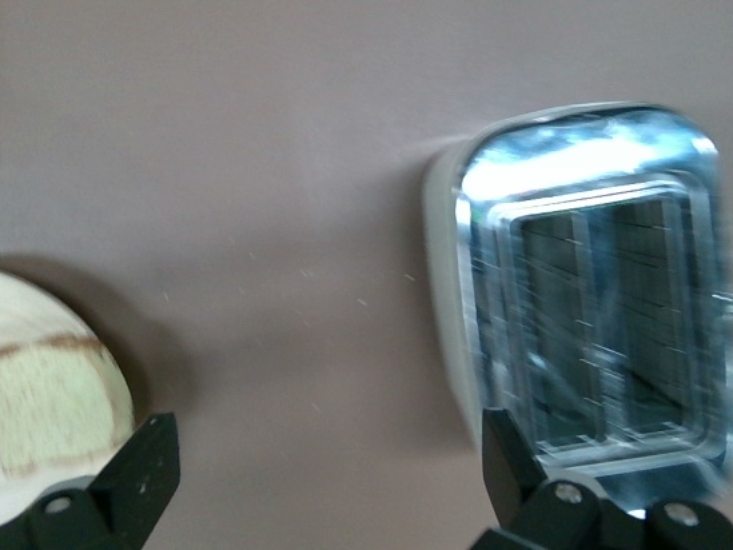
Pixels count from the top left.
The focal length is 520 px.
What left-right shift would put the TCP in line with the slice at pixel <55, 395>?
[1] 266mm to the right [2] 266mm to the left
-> [2] 266mm to the left
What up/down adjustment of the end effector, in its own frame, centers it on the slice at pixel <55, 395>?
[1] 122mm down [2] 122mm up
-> [1] 122mm down
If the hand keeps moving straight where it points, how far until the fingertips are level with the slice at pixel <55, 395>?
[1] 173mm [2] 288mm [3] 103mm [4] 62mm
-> [2] 288mm
